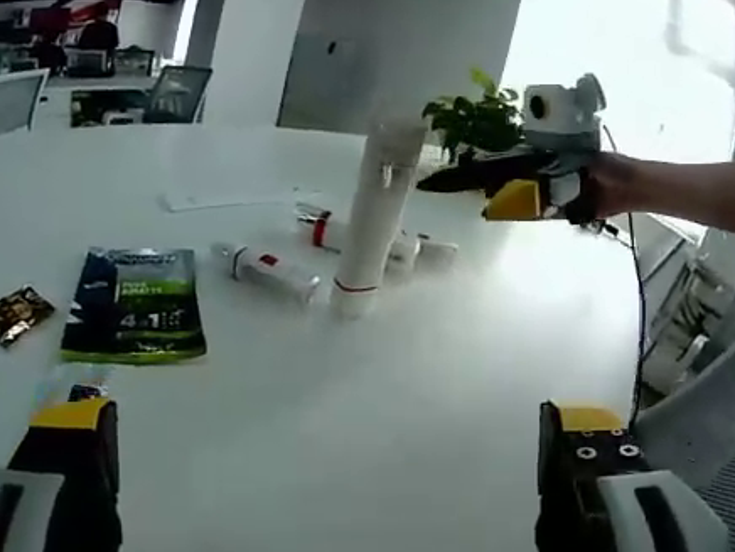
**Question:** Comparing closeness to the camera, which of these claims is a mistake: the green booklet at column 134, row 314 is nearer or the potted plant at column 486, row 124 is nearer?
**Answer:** The potted plant is nearer.

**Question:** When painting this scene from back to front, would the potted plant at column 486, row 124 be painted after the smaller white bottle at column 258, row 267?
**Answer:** No.

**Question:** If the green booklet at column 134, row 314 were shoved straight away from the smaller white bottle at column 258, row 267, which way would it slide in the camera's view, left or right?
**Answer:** Left.

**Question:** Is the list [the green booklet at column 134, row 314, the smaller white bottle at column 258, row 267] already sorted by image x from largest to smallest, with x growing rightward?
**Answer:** No.

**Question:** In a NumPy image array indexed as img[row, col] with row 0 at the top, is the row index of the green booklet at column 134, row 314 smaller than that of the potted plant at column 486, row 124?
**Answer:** No.

